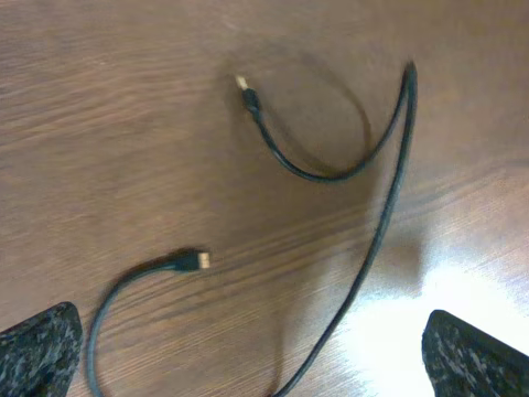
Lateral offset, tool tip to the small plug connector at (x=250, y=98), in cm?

left 0.8 centimeters

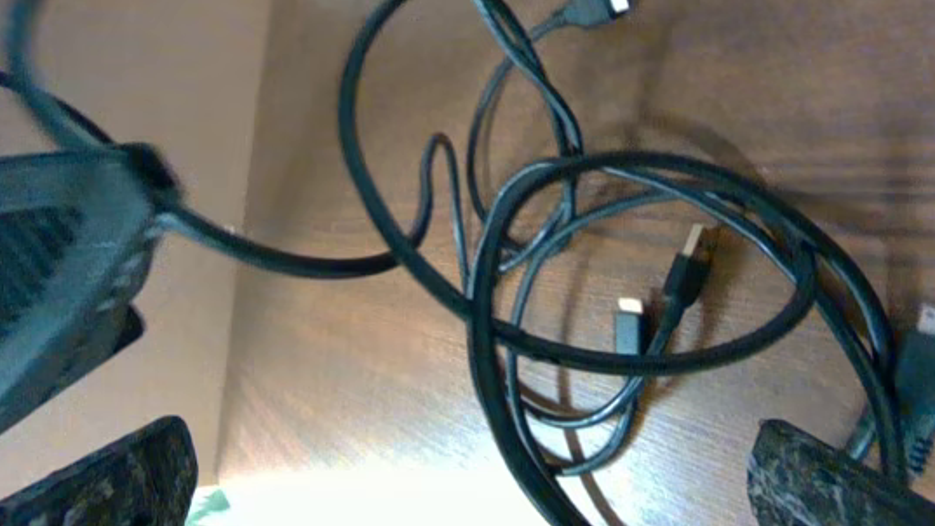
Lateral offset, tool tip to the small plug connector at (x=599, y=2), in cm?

right 5.9 centimeters

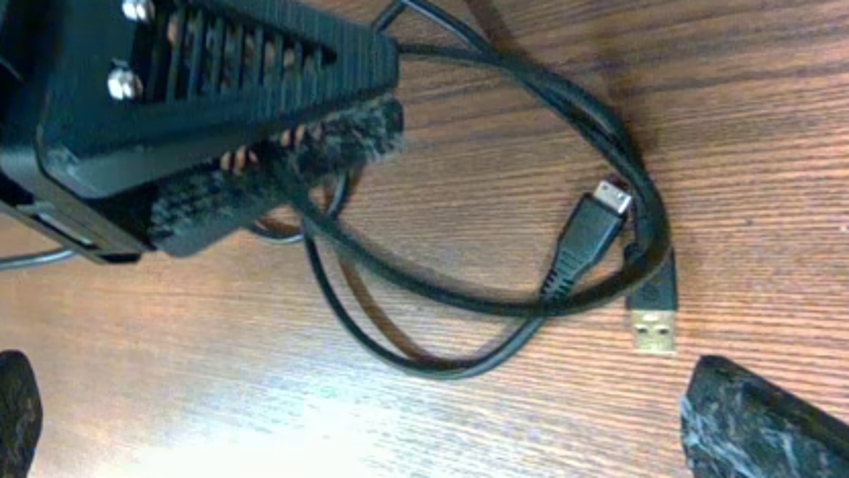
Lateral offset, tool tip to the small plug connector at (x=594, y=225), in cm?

right 7.4 centimeters

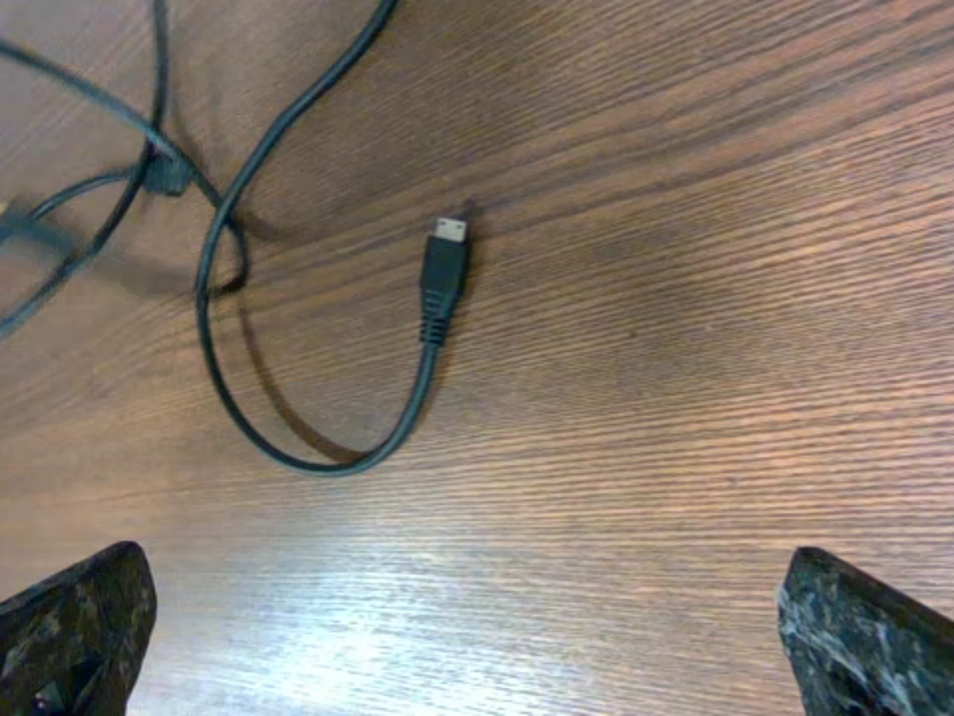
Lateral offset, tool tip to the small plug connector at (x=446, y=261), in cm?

left 0.9 centimeters

